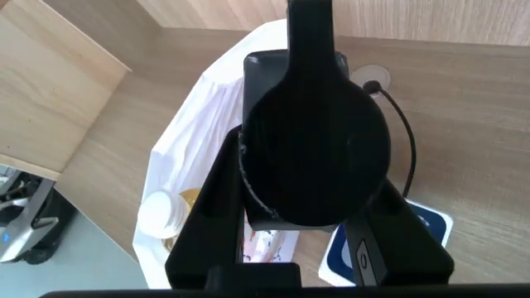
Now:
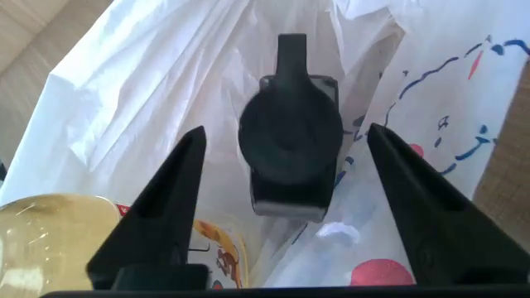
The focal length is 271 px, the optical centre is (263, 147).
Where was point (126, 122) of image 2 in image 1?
[188, 167]
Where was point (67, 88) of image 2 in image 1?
[158, 156]
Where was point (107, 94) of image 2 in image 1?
[178, 155]
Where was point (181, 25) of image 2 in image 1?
[209, 113]
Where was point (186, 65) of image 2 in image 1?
[214, 132]
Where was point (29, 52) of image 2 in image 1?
[88, 144]
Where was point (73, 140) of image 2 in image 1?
[164, 182]
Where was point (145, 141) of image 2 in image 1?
[199, 176]
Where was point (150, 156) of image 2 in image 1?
[202, 184]
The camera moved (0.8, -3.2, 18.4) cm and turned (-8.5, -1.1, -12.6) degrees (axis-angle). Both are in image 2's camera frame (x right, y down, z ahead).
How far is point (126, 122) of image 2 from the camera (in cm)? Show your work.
Same point in image 1: (188, 167)
Lens distortion: small
With the camera's turn undone = (188, 167) rotated by (8.5, 1.1, 12.6) degrees = (195, 111)
Shift in x = 195 - 126 = 69 px
Pixels from centre = 195 - 263 = -68 px
Depth = (focal length · move right - pixels from centre · move ahead) / shift = (271 · 0.8 - (-68) · 18.4) / 69 = (216.8 - (-1251.2)) / 69 = 1468 / 69 = 21.3 cm
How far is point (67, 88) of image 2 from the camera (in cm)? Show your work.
Same point in image 1: (158, 156)
Lens distortion: small
With the camera's turn undone = (158, 156) rotated by (8.5, 1.1, 12.6) degrees = (168, 93)
Shift in x = 168 - 67 = 101 px
Pixels from centre = 168 - 263 = -95 px
Depth = (focal length · move right - pixels from centre · move ahead) / shift = (271 · 0.8 - (-95) · 18.4) / 101 = (216.8 - (-1748)) / 101 = 1964.8 / 101 = 19.5 cm
